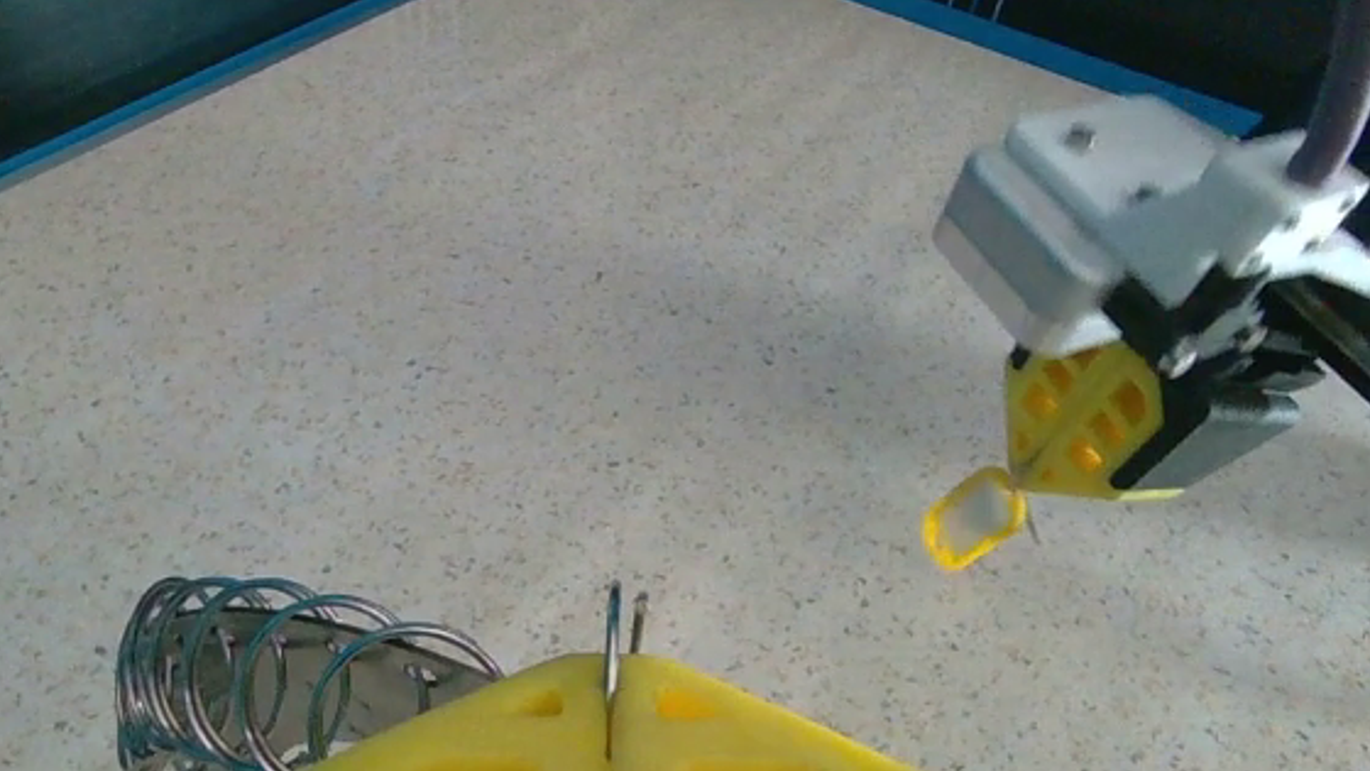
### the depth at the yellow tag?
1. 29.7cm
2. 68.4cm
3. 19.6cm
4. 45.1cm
1.

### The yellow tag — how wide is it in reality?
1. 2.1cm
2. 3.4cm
1.

